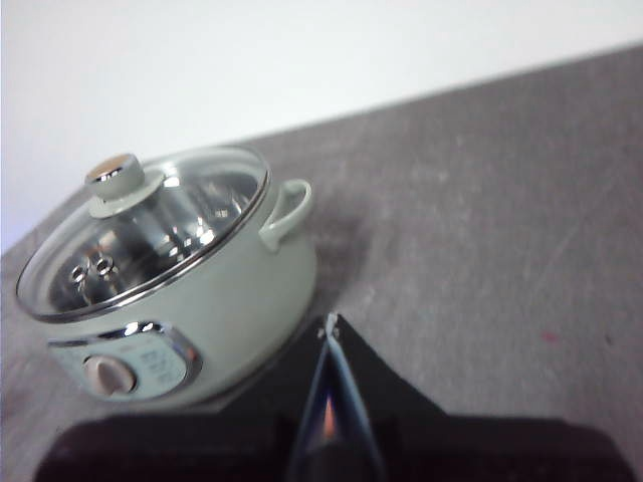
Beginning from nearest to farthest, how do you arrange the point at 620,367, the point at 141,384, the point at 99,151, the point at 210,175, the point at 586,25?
1. the point at 620,367
2. the point at 141,384
3. the point at 210,175
4. the point at 586,25
5. the point at 99,151

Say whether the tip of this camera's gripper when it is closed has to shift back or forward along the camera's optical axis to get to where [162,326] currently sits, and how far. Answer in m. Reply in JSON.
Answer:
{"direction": "forward", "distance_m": 0.191}

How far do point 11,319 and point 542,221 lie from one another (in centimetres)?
70.6

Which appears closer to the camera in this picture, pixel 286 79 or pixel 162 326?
pixel 162 326

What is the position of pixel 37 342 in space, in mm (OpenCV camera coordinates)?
(-371, 132, 579)

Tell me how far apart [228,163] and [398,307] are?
21.8 cm

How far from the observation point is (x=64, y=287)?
42.3 cm

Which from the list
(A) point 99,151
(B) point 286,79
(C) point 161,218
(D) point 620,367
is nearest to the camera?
(D) point 620,367

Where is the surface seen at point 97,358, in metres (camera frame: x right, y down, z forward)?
(-0.167, 0.086, 0.328)

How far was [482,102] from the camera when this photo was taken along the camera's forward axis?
66.1cm

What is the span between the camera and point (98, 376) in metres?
0.33

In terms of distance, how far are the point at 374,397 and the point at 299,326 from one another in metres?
0.36

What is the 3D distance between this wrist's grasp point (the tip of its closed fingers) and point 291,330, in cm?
27.4

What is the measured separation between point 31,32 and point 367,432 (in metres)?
1.06

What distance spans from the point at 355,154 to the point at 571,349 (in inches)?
17.17

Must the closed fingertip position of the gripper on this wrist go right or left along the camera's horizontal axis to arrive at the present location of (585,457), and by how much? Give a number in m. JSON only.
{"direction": "right", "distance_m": 0.030}

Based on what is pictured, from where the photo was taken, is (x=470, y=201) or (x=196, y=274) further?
(x=470, y=201)

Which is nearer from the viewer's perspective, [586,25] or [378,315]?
[378,315]

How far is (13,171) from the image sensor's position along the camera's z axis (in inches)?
43.90

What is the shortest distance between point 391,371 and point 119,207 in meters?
0.34

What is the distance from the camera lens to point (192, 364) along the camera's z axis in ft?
1.12

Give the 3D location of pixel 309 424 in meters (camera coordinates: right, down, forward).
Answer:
(-0.004, 0.037, 0.091)

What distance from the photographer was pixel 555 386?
305 millimetres

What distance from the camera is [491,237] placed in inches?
17.17

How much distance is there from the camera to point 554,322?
34.2 cm

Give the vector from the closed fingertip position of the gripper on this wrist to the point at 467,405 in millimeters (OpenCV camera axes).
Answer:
(96, 89, 182)

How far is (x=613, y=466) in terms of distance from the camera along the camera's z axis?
0.05 m
